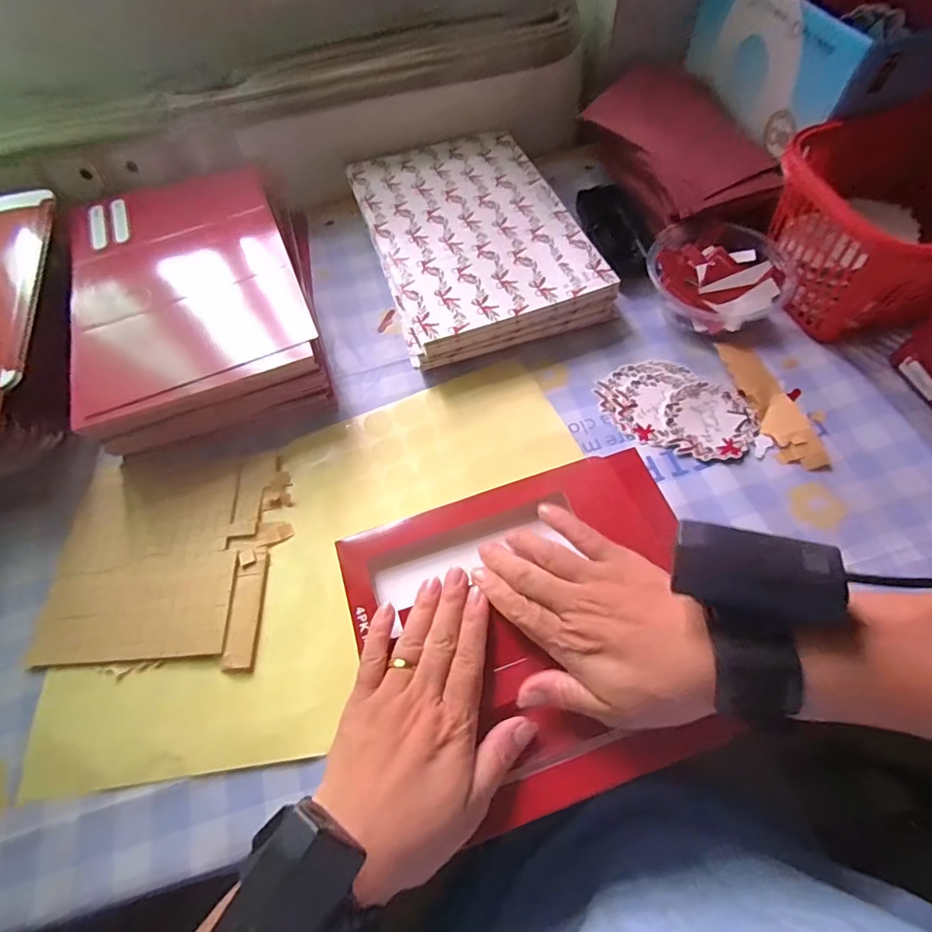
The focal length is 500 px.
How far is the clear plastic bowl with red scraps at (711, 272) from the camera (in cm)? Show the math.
Endpoints: (649, 278), (793, 278)
Physical span ≈ 12.6 cm
Span in pixels = 793 − 649 = 144 px
Distance = focal length × physical span / span in pixels = 500 × 12.6 / 144 = 43.8 cm
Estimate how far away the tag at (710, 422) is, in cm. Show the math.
Endpoints: (664, 422), (756, 422)
Physical span ≈ 7.2 cm
Span in pixels = 756 − 664 = 92 px
Distance = focal length × physical span / span in pixels = 500 × 7.2 / 92 = 39.1 cm
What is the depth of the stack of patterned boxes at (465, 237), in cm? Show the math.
Endpoints: (402, 337), (618, 278)
Physical span ≈ 21.5 cm
Span in pixels = √((618 − 402)² + (337 − 278)²) = 224 px
Distance = focal length × physical span / span in pixels = 500 × 21.5 / 224 = 48.0 cm
